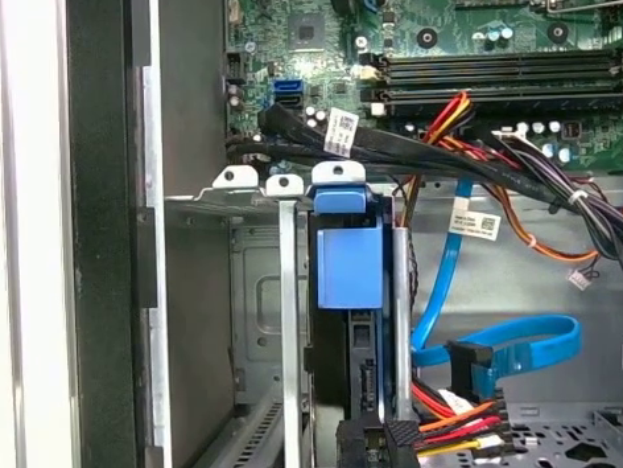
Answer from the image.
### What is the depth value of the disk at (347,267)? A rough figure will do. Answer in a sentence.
As far as I can tell, the disk at (347,267) is 17 centimetres from the camera.

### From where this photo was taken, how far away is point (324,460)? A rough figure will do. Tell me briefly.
The range from the camera to point (324,460) is 18 centimetres.

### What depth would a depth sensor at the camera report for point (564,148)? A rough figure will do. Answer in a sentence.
The estimated depth of point (564,148) from the camera is 29 centimetres.

